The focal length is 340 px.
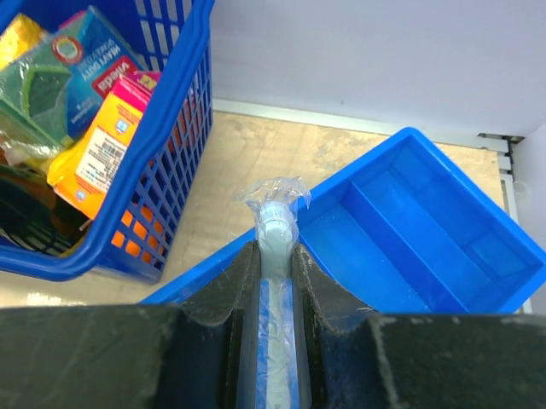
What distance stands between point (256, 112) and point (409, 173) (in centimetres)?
22.8

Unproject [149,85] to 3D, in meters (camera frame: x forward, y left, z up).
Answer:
(0.287, 0.112, 0.107)

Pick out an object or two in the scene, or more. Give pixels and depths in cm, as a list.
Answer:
- blue bin (409, 230): 39.6 cm
- toothbrush (276, 227): 13.1 cm

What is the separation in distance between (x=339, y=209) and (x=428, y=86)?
196 millimetres

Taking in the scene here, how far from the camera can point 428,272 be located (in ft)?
1.080

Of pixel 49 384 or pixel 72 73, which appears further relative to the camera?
pixel 72 73

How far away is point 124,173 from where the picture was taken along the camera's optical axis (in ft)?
0.631

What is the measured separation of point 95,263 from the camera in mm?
175

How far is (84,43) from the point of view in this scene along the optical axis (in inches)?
12.18

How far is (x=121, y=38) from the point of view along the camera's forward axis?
336 millimetres

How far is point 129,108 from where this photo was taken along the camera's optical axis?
26.2cm

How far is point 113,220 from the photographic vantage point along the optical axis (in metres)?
0.182

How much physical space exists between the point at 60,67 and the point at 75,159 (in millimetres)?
86

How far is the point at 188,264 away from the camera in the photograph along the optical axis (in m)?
0.381

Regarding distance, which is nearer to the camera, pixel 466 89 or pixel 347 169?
pixel 347 169

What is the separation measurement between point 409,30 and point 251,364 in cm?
39.0

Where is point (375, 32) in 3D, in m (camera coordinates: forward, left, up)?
(0.369, -0.106, 0.196)

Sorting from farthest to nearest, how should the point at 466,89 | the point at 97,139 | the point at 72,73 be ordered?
the point at 466,89
the point at 72,73
the point at 97,139
